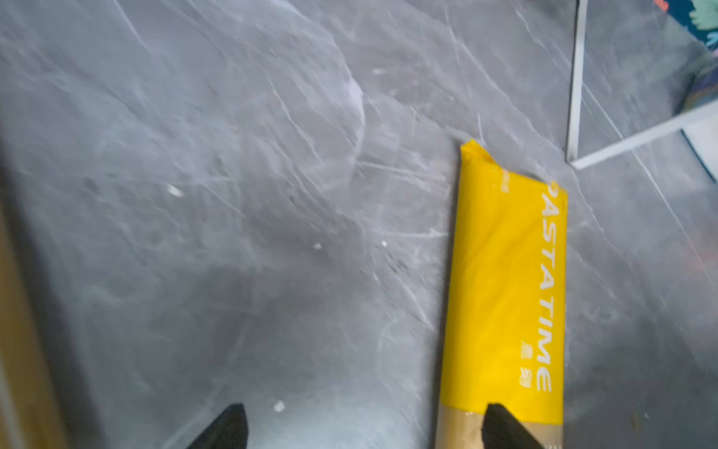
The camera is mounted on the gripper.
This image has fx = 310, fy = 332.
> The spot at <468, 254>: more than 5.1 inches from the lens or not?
yes
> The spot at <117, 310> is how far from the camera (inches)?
5.0 inches
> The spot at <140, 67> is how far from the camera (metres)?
0.154 metres
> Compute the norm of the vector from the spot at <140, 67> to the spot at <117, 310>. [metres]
0.106 metres
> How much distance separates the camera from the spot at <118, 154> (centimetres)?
14.1 centimetres
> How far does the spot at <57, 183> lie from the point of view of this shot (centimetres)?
13.0 centimetres
